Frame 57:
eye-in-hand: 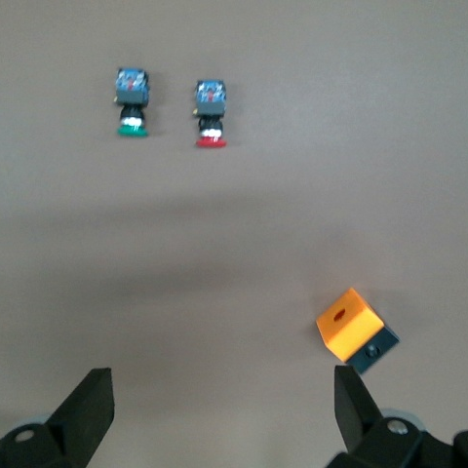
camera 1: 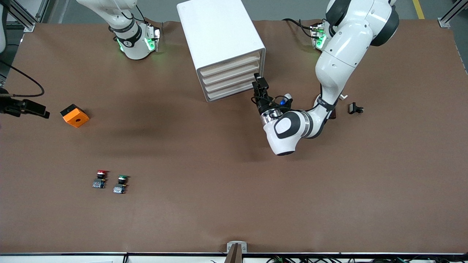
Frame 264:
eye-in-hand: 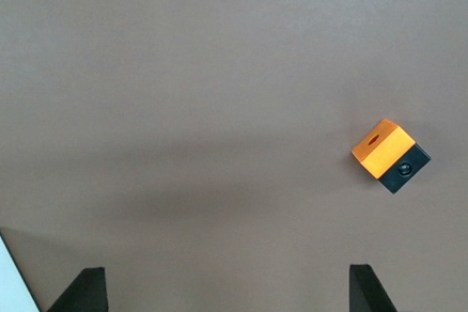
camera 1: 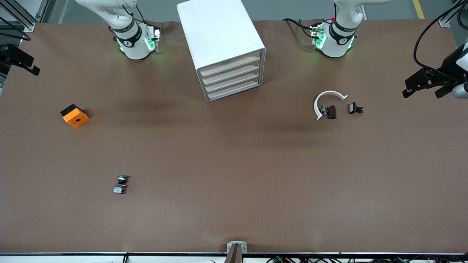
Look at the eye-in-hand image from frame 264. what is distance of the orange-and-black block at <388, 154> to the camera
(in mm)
Estimated at 561 mm.
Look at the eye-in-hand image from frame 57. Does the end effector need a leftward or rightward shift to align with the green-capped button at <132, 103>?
Easy: left.
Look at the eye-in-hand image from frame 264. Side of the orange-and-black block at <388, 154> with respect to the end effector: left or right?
Right!
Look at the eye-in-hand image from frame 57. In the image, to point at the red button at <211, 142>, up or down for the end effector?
Up.
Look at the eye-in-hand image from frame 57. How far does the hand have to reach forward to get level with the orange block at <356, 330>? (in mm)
300 mm from the fingertips.
